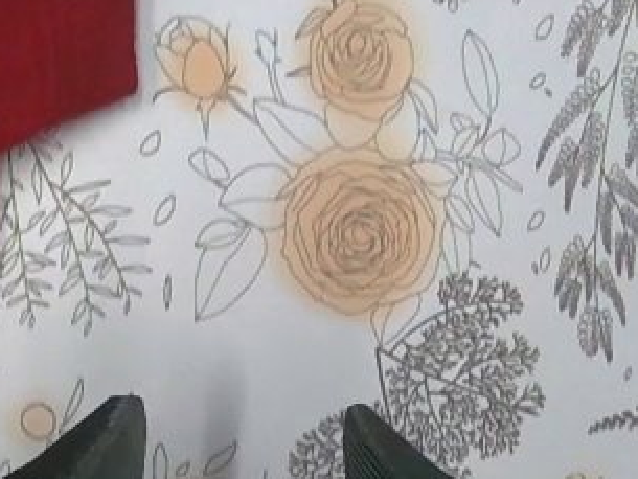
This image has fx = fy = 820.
Input: Report the point-to-point distance between point (605, 272) and point (509, 281). Use cm.
Output: 2.7 centimetres
Input: Report the point-to-point distance between point (459, 442) and point (339, 371). Use cm.
Output: 3.7 centimetres
Input: Report the point-to-point distance between point (84, 333) and point (319, 67). Use cm.
Output: 8.3 centimetres
Input: camera-to-point (605, 272) minus camera-to-point (84, 333), in cm?
Output: 3.5 centimetres
Input: So how far away from us is point (339, 371) in this picture, in cm?
Output: 20.1 centimetres
Input: How far off is point (509, 281) from whoever took this picture, in cm?
Output: 21.3 centimetres
Input: Say whether point (80, 388) is located less than 9 centimetres from the camera that shot this.
Output: no
